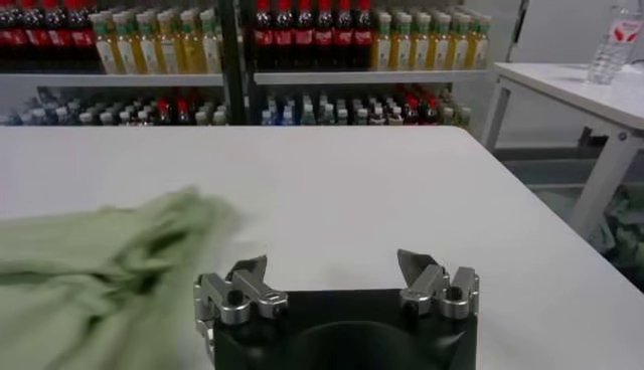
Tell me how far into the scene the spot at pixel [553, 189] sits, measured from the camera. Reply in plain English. The spot at pixel [553, 189] appears at a camera distance of 141.8 centimeters.
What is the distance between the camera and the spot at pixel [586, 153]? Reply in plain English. The camera's distance to the spot at pixel [586, 153] comes out to 223.0 centimeters.
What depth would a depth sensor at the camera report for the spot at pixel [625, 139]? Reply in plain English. The camera's distance to the spot at pixel [625, 139] comes out to 69.6 centimeters.
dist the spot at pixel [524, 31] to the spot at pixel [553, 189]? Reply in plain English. A straight line from the spot at pixel [524, 31] to the spot at pixel [553, 189] would be 90.5 centimeters long.
